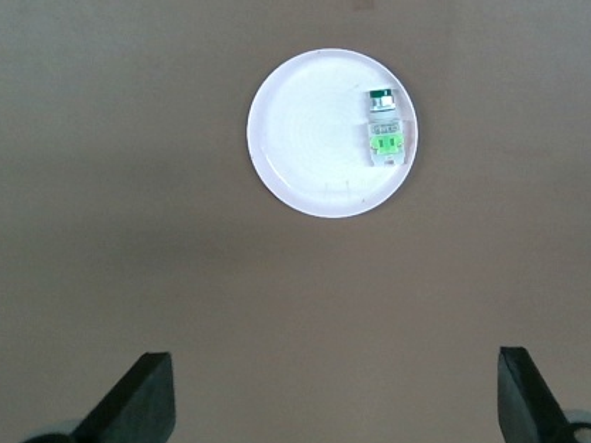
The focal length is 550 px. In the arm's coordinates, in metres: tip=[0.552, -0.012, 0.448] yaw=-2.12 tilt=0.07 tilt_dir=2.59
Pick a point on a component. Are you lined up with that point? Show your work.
Component: at (381, 126)
Going straight down, the gripper lands at: (365, 143)
Offset right in the image ≈ 0.017 m
Offset up in the image ≈ 0.021 m
Image right, in the arm's axes = (cos(yaw), sin(yaw)) = (cos(-2.12), sin(-2.12)) = (-0.522, -0.853)
Image up, in the arm's axes = (-sin(yaw), cos(yaw)) = (0.853, -0.522)
Move = offset right × image right + offset up × image up = 0.017 × (-0.522, -0.853) + 0.021 × (0.853, -0.522) = (0.009, -0.025) m
Goal = tip + move = (0.552, -0.012) + (0.009, -0.025) = (0.561, -0.037) m
Distance to move = √(0.009² + (-0.025)²) = 0.027 m
Lined up (within 0.02 m)? 0.027 ≥ 0.02, so no
